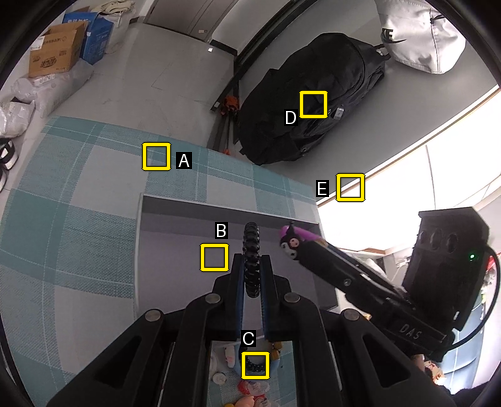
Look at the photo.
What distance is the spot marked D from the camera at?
14 inches.
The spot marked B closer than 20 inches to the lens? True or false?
True.
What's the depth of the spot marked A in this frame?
8 inches.
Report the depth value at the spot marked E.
16 inches.
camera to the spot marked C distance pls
6 inches.
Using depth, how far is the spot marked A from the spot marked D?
13 inches.
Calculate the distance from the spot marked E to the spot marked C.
16 inches.
